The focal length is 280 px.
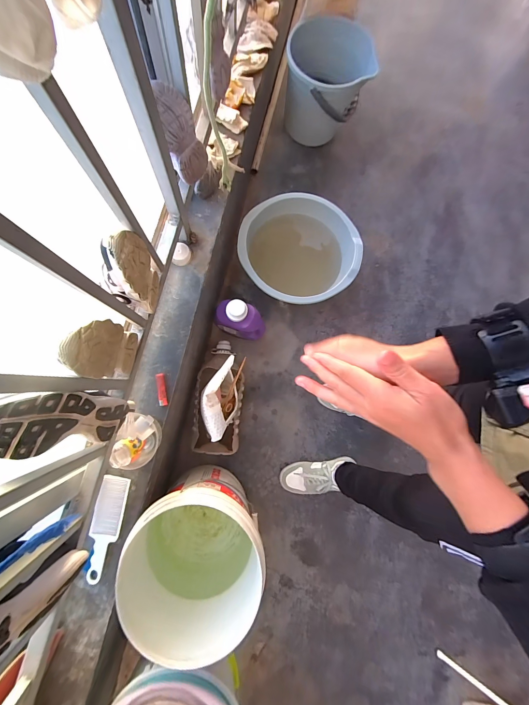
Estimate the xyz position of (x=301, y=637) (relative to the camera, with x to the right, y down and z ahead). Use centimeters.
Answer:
(10.2, 85.4, 94.0)

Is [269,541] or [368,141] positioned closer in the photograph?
[269,541]

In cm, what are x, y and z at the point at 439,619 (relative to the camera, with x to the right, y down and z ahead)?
(53.2, 81.6, 99.0)

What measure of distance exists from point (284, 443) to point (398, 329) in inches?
22.90

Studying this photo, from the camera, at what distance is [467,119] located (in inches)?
48.21

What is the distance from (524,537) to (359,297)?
0.927 metres

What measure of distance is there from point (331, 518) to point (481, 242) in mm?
1186

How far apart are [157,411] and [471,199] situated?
143.2 centimetres

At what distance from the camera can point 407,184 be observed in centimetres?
114.8

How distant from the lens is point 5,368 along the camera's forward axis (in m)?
0.420

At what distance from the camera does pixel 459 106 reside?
4.035 ft

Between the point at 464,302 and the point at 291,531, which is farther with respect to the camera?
the point at 464,302

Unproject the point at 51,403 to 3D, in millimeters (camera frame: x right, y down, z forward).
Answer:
(-286, 65, 362)

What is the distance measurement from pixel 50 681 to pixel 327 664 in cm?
75.2

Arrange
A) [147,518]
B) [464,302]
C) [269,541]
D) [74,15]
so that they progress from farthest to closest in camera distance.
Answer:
[464,302] > [269,541] > [147,518] > [74,15]

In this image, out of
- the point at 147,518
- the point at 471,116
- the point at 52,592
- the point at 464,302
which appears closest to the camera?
the point at 52,592

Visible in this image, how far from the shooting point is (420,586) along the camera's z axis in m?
0.997

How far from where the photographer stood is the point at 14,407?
0.328m

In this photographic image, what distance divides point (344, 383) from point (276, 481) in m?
0.784

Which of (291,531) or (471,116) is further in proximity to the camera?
(471,116)

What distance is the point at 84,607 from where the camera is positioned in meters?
0.642

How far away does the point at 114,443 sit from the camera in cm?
58.7

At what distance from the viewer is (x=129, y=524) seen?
2.162 feet
